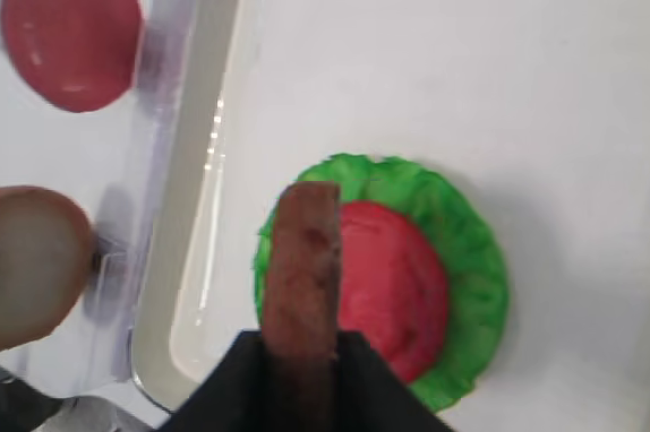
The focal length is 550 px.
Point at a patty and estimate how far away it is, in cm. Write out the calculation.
Location: (300, 340)
Endpoints: (269, 361), (334, 363)
Apparent size = √((334 - 269)² + (363 - 361)²) = 65 px
Real size ≈ 1.2 cm
Depth = focal length · real size / apparent size = 550 · 1.2 / 65 = 10.2 cm
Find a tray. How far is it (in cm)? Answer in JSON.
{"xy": [190, 284], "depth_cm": 32.9}
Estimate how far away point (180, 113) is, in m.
0.290
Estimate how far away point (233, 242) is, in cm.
31.0
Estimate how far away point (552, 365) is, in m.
0.237
